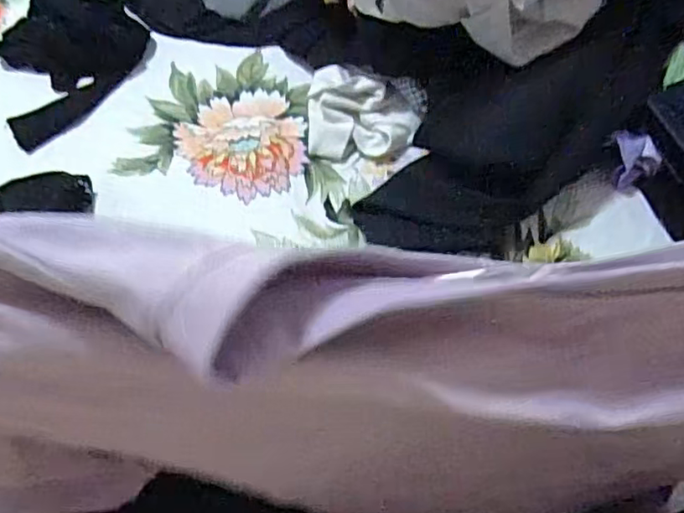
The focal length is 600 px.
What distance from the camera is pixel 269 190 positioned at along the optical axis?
0.672 meters

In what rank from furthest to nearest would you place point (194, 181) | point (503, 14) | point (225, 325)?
point (194, 181) > point (503, 14) > point (225, 325)

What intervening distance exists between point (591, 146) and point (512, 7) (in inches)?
6.69

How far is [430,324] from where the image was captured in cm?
21.1

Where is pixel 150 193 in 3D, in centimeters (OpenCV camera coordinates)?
(-21.4, -7.1, 67.4)

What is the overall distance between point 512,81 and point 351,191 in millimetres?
209

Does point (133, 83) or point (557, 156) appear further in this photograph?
point (133, 83)

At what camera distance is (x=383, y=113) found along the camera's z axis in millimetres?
697

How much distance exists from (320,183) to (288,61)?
0.199 meters

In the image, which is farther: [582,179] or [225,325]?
[582,179]

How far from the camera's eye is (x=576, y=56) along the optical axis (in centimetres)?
63.5

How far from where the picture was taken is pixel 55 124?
0.713 m

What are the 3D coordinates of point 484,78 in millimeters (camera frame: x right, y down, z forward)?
(154, -194, 657)

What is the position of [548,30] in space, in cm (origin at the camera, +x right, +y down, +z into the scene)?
(21.6, -23.6, 63.1)

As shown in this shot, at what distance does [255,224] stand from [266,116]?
0.152 metres

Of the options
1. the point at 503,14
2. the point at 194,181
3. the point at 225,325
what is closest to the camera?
the point at 225,325

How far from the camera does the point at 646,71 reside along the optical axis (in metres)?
0.633

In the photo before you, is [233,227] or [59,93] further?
[59,93]

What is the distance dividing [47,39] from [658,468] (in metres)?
0.814

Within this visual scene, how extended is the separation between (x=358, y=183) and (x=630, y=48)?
0.316m

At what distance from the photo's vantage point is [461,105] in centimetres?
67.2

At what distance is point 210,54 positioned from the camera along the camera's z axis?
0.776m

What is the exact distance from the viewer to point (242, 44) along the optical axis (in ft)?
2.595
